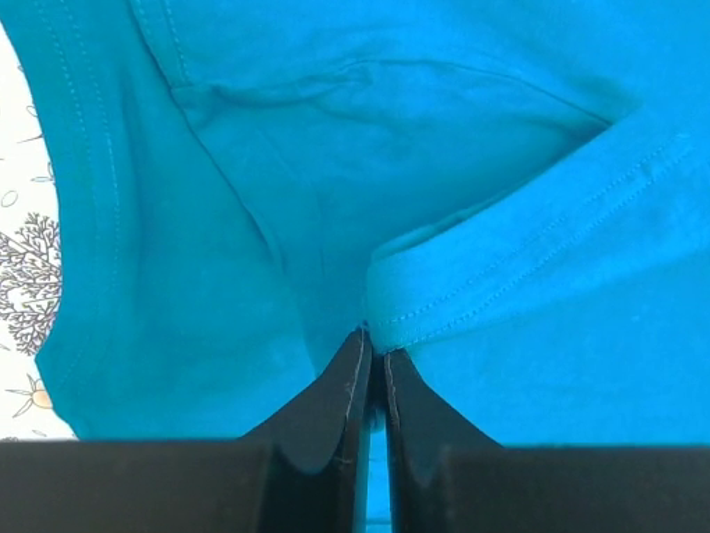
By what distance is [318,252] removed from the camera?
0.216 m

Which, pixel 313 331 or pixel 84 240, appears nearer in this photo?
pixel 84 240

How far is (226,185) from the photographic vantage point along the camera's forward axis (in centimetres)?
20.1

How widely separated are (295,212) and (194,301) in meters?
0.054

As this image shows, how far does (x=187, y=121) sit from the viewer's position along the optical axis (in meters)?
0.191

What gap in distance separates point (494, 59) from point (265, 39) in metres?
0.080

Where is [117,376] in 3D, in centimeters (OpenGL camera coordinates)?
(-9.6, -4.5, -22.3)

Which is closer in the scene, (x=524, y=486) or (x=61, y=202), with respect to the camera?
(x=524, y=486)

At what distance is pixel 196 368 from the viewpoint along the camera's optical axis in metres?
0.228

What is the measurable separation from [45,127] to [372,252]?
121 mm

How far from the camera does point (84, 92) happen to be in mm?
182

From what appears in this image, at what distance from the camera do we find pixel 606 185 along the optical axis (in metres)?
0.210

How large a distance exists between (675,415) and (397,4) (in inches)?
9.61

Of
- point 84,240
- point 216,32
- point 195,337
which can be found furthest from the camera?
point 195,337

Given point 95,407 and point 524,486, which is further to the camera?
point 95,407

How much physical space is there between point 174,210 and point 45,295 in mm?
60

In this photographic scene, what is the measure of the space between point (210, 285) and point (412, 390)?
134 mm

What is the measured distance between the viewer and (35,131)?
0.187 meters

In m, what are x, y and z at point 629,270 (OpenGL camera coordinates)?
(0.117, -0.002, -0.227)

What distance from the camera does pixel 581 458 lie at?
3.1cm

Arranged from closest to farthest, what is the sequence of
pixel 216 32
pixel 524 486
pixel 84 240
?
pixel 524 486, pixel 216 32, pixel 84 240

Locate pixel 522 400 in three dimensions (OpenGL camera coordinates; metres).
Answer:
(0.081, -0.065, -0.259)

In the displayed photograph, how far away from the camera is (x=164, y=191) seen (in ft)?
0.650
